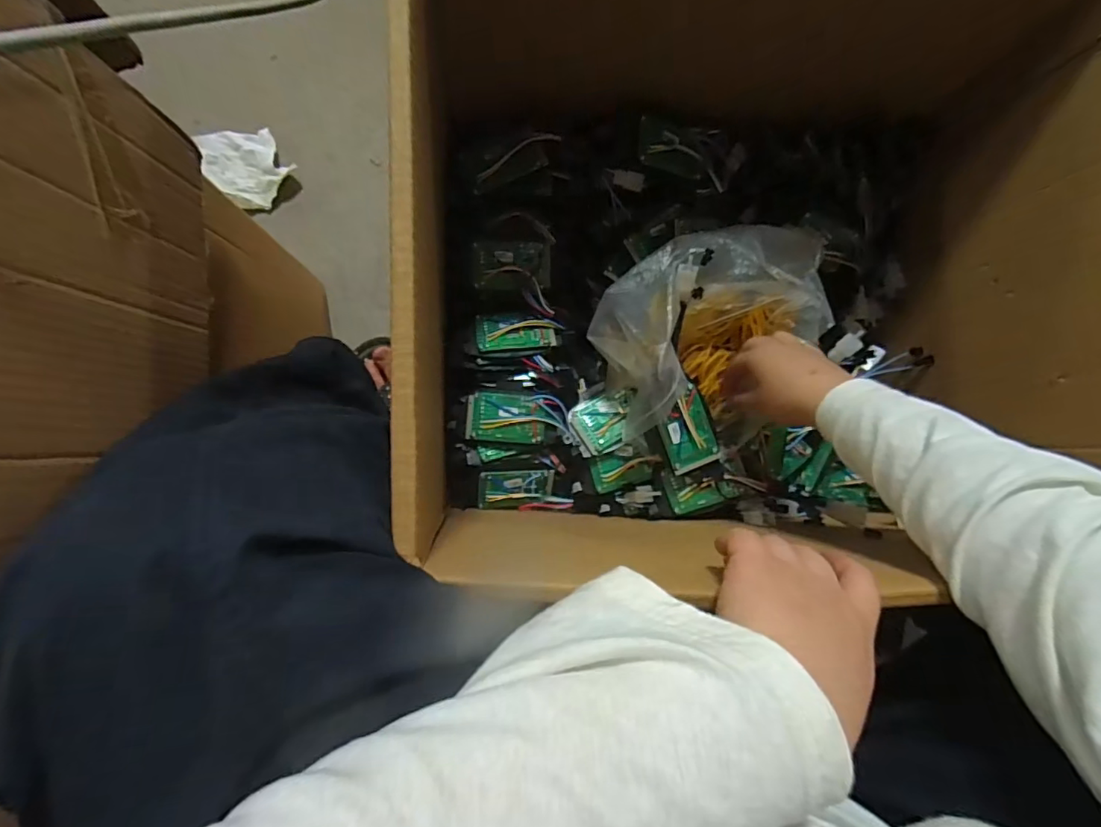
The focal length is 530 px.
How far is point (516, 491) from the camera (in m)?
0.582
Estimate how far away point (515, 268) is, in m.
0.531
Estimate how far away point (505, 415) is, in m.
0.561
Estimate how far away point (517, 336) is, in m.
0.555
